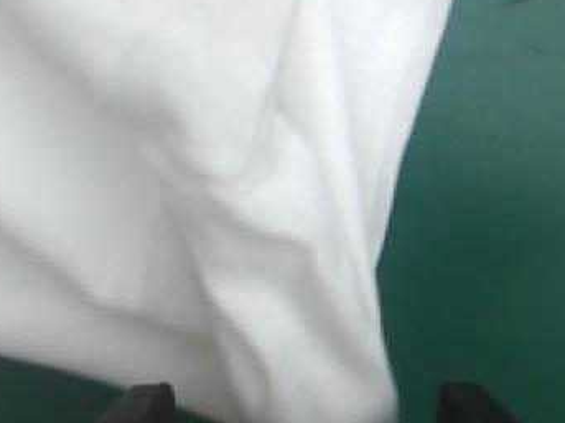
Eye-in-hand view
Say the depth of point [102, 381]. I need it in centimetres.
16.1 cm

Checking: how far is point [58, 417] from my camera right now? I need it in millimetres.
166 mm

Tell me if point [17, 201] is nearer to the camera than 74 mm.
no

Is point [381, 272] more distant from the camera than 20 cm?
no

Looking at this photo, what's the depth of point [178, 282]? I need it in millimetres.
149 mm

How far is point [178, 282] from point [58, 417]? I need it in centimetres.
4.3 cm

